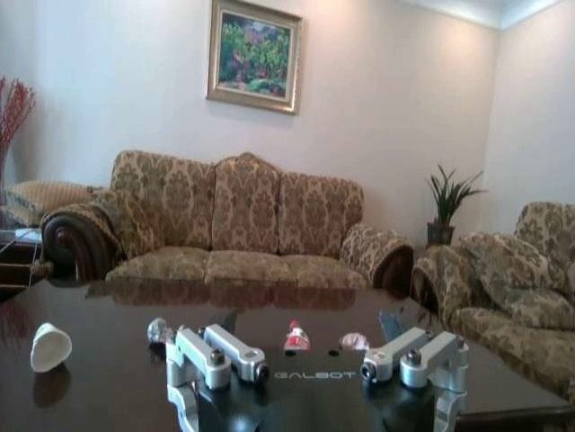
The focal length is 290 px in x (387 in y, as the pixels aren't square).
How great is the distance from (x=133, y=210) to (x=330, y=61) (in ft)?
6.490

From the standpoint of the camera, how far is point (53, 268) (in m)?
1.623

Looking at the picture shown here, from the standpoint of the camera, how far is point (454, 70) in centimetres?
310.2

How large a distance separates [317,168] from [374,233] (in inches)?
33.21

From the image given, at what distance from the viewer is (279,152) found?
9.012 feet

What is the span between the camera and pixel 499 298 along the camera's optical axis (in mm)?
1652

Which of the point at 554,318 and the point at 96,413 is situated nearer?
the point at 96,413

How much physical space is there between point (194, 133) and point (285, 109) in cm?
83.1

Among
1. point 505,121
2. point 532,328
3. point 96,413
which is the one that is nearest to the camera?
point 96,413

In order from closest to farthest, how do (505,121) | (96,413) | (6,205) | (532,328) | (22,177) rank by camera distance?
1. (96,413)
2. (532,328)
3. (6,205)
4. (22,177)
5. (505,121)

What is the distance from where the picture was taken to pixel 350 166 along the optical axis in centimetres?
290.8

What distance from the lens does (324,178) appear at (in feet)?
8.519

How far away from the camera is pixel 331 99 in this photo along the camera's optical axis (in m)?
2.813

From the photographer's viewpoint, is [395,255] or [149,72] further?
[149,72]

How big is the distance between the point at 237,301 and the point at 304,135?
1.797 metres

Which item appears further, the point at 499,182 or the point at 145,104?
the point at 499,182

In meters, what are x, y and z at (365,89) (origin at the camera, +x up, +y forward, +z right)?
(0.969, 2.885, 0.730)

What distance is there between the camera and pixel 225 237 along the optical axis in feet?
7.640

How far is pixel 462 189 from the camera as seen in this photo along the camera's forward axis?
113.03 inches

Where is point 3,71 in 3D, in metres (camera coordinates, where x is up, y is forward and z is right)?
(0.848, 2.222, -2.198)

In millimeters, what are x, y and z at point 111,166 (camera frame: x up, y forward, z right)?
(336, 2431, -1504)

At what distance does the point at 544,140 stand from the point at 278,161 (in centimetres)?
244.2

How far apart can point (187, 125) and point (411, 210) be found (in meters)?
2.319
